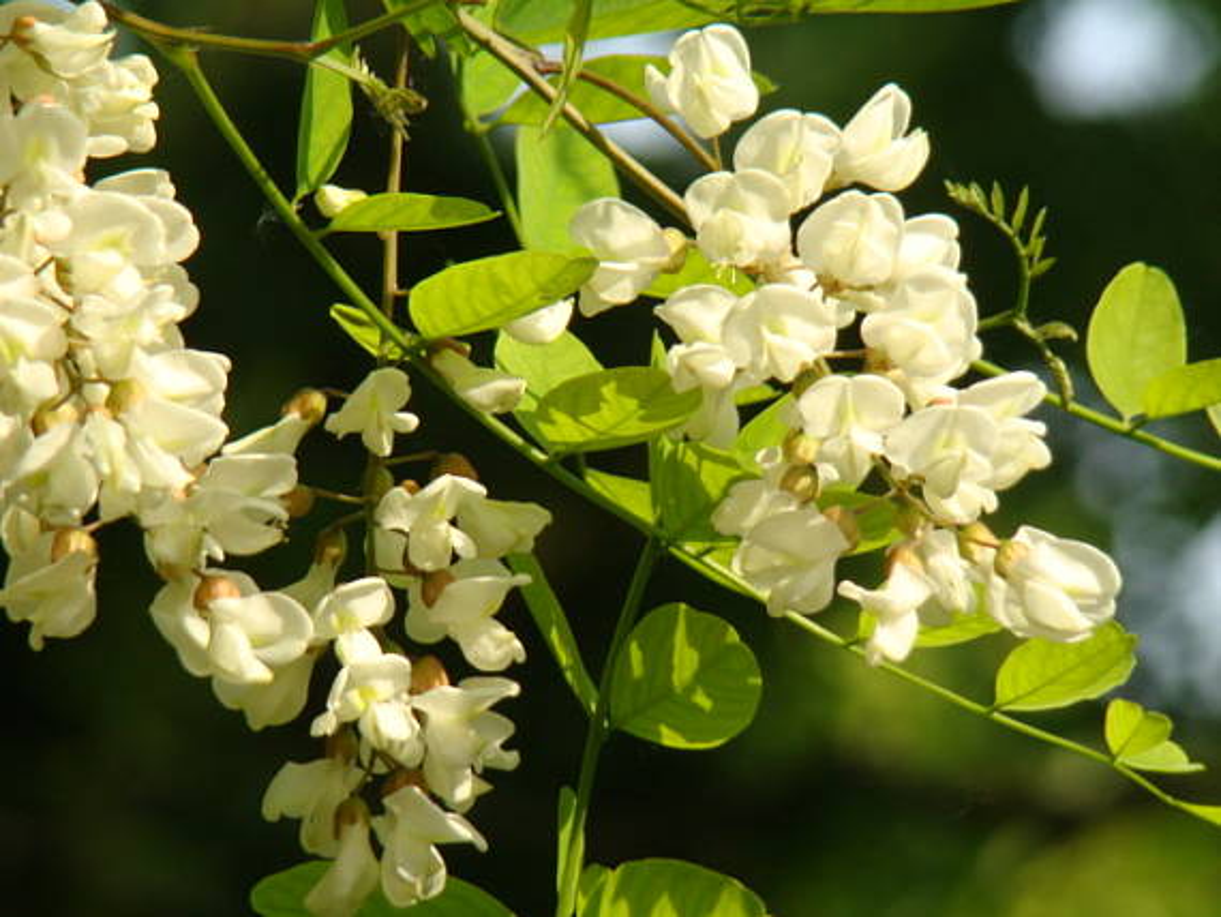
Where along the depth axis is the white flower cluster near (885,356), counting from the camera? Report lengths in centimetres.
Answer:
I'd estimate 42.7 cm.
How far are the white flower near (465,735) and the white flower cluster near (885,356) from each other? Report lengths in centimetres.
Answer:
Around 8.9 cm, point to point.
Check whether the distance from the camera to the bright green leaflet near (493,292) exceeds 30 cm. Reply YES or NO.
Answer:
YES
What distance separates the bright green leaflet near (493,292) from the point at (191,583)? Report lengths in centimetres.
Answer:
Close to 6.5 cm.
What's the distance to the white flower near (465,735) from the camera position? Report lengths in centimetres.
Answer:
I'd estimate 44.3 cm.
Looking at this photo, what's the depth of the point at (191,583)? Report lengths in centimetres.
Answer:
Approximately 43.7 cm.
